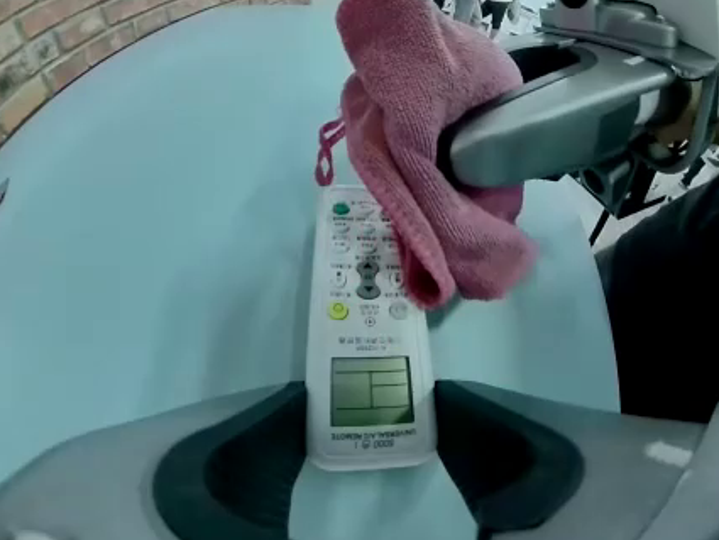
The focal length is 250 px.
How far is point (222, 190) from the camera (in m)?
0.144
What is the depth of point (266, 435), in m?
0.049
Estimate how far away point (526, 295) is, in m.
0.136
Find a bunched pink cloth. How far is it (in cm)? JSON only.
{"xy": [423, 154], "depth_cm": 9.7}
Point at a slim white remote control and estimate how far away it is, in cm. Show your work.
Position in the image: (367, 341)
Endpoints: (308, 329), (426, 325)
Size in the image = sqrt((426 - 308)**2 + (329 - 325)**2) = 118 px
True size ~ 4.6 cm
Depth = focal length * true size / size in the image = 250 * 4.6 / 118 = 9.7 cm
